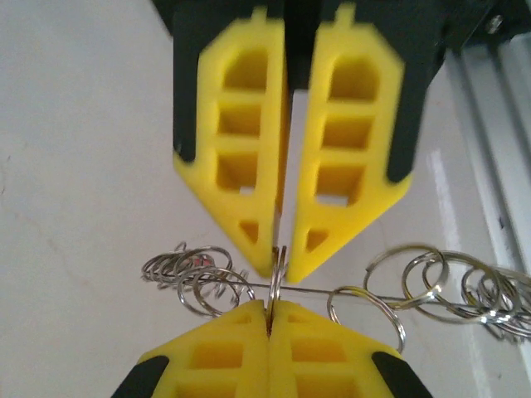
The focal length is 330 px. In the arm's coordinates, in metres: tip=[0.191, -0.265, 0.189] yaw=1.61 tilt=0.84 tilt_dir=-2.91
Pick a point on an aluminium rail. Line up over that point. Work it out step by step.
Aluminium rail: at (498, 149)
Spot straight below the gripper: (318, 322)
Offset right in the image ≈ 0.160 m
Offset up in the image ≈ 0.136 m
Image right, in the arm's axes = (cos(yaw), sin(yaw)) = (cos(1.61), sin(1.61)) = (-0.039, 0.999)
Image up, in the arm's axes = (-sin(yaw), cos(yaw)) = (-0.999, -0.039)
Move = offset right · image right + offset up · image up = 0.160 · (-0.039, 0.999) + 0.136 · (-0.999, -0.039) = (-0.142, 0.155) m
Target = tip + move = (0.191, -0.265) + (-0.142, 0.155) = (0.049, -0.110) m
Length of the move = √((-0.142)² + 0.155²) = 0.210 m
Already lined up (within 0.02 m)? 0.210 ≥ 0.02, so no
